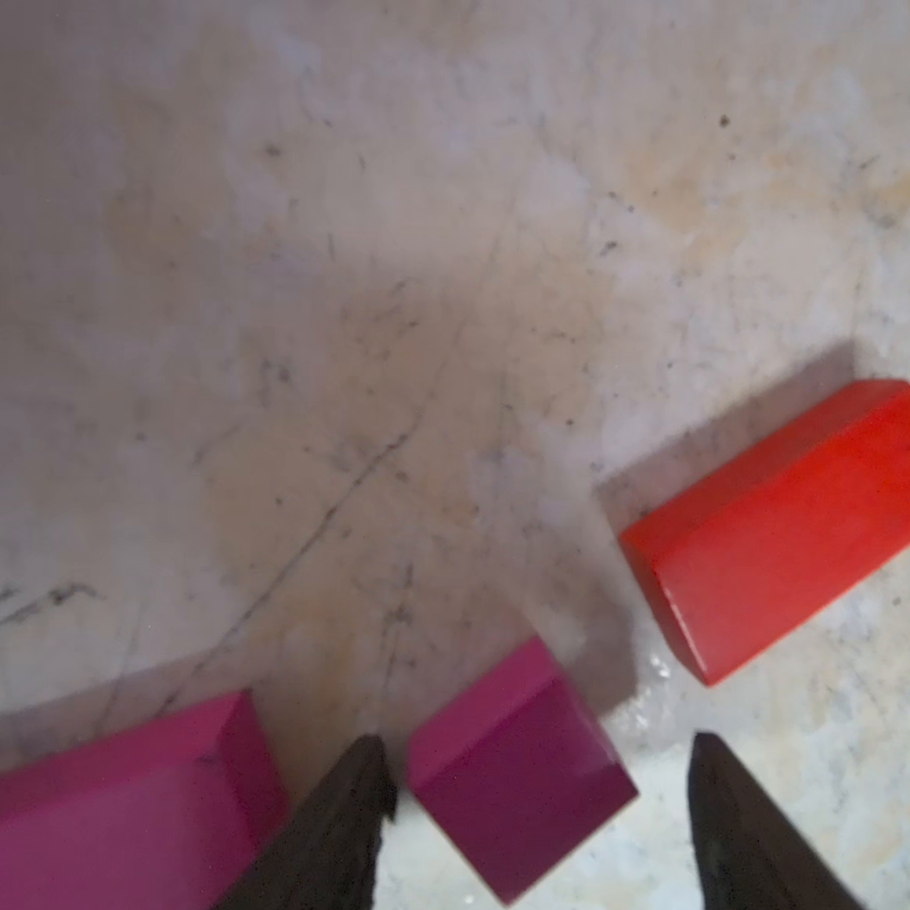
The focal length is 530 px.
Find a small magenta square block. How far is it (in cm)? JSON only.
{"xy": [518, 778], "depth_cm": 9.1}
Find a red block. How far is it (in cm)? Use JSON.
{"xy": [810, 510], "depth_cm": 9.8}
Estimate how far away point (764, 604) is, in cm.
9.8
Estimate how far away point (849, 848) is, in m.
0.128
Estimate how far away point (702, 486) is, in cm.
10.4
